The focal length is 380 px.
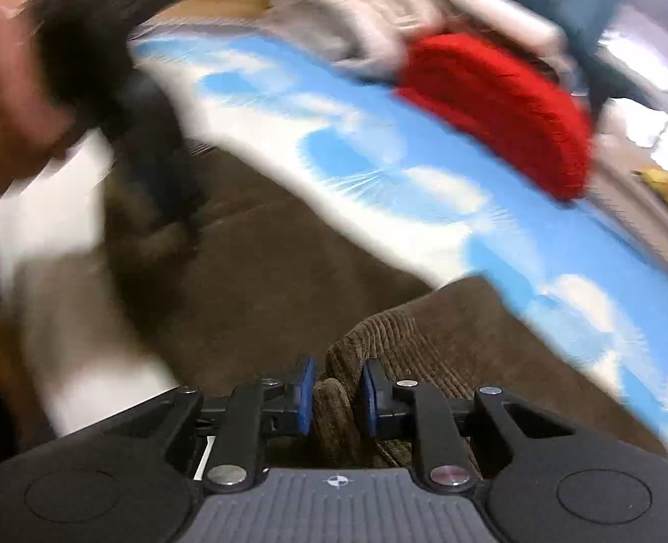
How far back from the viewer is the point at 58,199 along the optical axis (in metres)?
0.297

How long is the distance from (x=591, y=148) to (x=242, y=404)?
1027 millimetres

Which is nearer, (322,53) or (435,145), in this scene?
(435,145)

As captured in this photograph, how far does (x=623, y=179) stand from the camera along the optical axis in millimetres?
993

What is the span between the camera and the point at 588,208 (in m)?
0.877

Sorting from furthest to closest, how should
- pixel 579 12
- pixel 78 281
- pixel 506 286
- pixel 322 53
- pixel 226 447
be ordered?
pixel 579 12, pixel 322 53, pixel 506 286, pixel 78 281, pixel 226 447

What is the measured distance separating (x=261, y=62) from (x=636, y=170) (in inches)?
59.54

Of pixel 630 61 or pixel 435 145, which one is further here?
pixel 630 61

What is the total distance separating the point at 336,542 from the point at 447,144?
2.739 feet

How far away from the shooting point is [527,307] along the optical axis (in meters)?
0.437

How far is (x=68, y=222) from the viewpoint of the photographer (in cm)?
28.1

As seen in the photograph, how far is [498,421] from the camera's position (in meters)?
0.072

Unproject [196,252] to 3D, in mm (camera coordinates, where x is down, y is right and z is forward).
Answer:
(-16, -110, 288)

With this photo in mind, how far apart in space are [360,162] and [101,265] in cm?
40.5

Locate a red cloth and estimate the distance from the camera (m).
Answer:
[500,108], 0.752 m

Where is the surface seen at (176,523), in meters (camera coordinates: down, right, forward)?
(0.036, -0.023, 0.042)

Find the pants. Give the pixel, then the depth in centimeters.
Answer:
(267,291), 28.5 centimeters

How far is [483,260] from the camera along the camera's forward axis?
18.84 inches

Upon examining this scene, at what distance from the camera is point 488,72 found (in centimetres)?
71.6
